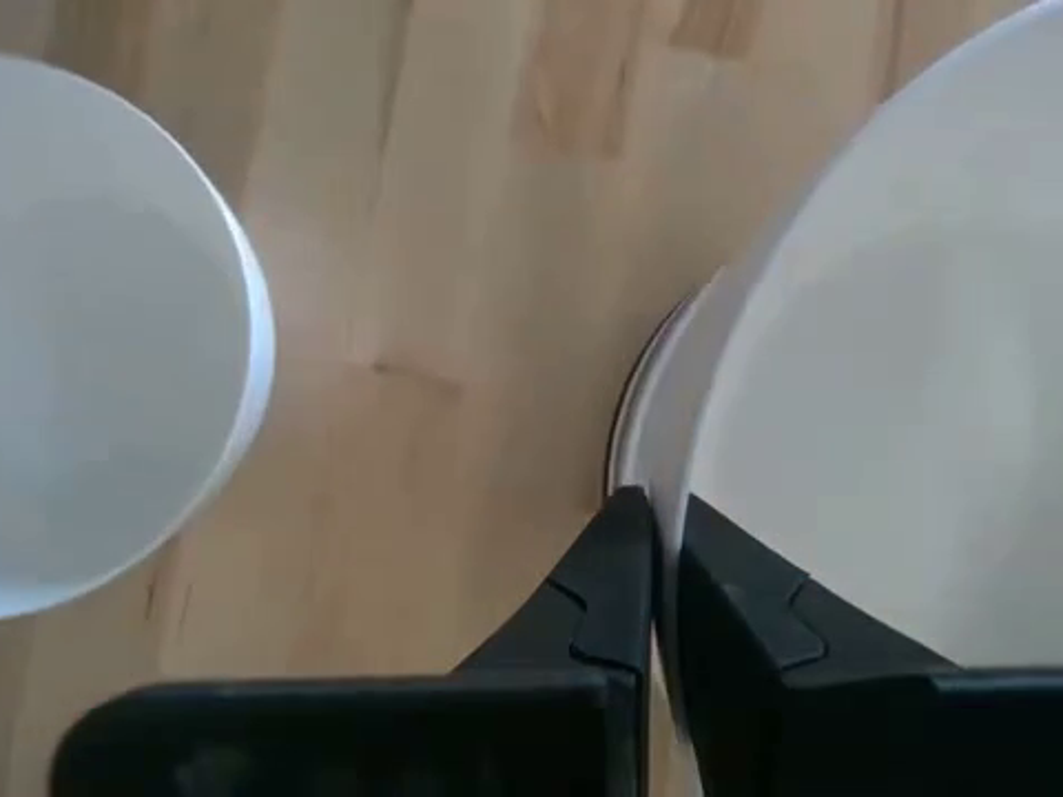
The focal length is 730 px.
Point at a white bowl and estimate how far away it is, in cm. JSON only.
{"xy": [85, 328], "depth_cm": 25.1}
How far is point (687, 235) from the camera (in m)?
0.274
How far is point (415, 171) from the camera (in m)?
0.267
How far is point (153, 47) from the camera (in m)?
0.260
